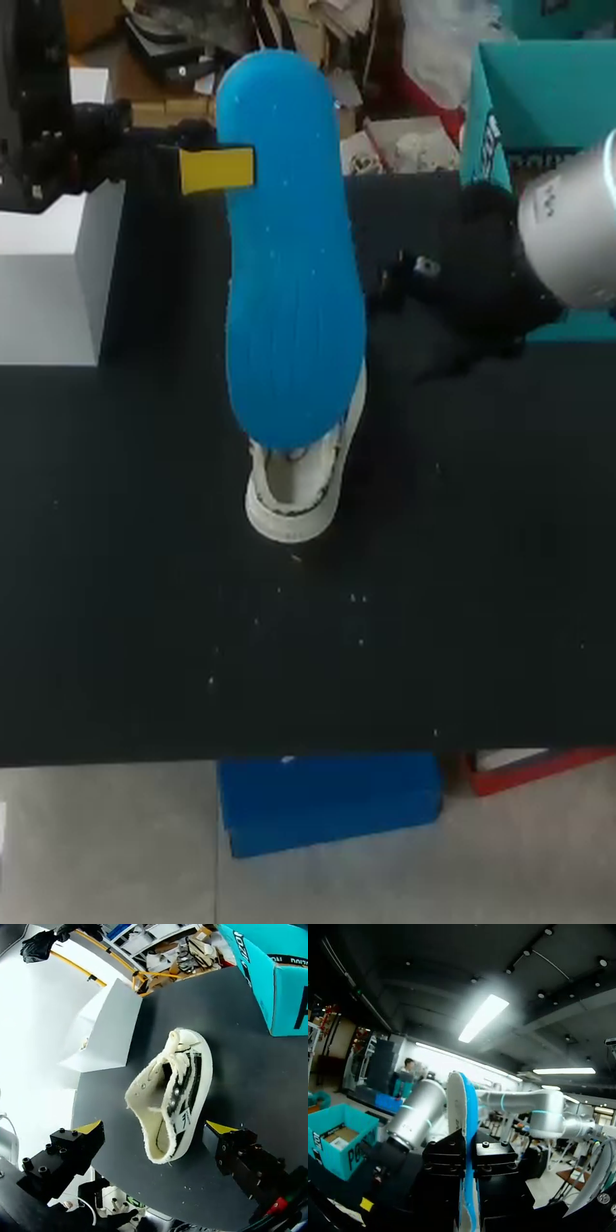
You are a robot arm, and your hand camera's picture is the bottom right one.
Does the gap between the lens and the insole seen at 465,1136 exceed 0.041 metres? Answer yes or no. -> Yes.
Depth reading at point 543,1062? (Unit: metres) -> 3.86 metres.
I'd like to know how much farther point 528,1069 is than point 573,1064 from where the camera is. (Unit: metres) -> 1.68 metres.
If I'm looking through this camera, how far away is point 420,985? (Unit: metres) -> 2.11 metres.
Depth to point 564,1000, please. (Unit: metres) -> 1.27 metres.
What's the distance to point 530,975 from the camera position? (Unit: metres) -> 1.34 metres.
What depth does the camera see point 508,984 at? (Unit: metres) -> 1.71 metres.
